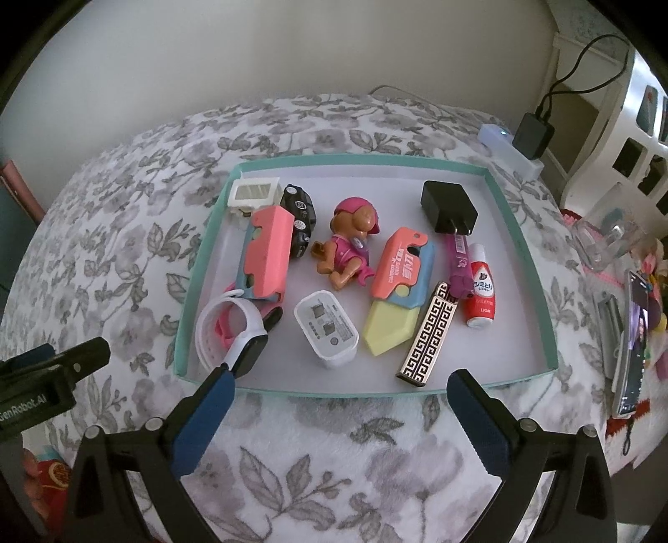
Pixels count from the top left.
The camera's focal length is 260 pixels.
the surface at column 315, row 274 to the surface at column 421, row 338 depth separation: 42 mm
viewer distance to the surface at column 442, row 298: 183 mm
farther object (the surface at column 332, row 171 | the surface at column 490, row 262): the surface at column 332, row 171
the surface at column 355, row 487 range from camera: 140 mm
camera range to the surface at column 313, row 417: 165 mm
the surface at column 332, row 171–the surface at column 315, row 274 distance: 129 mm
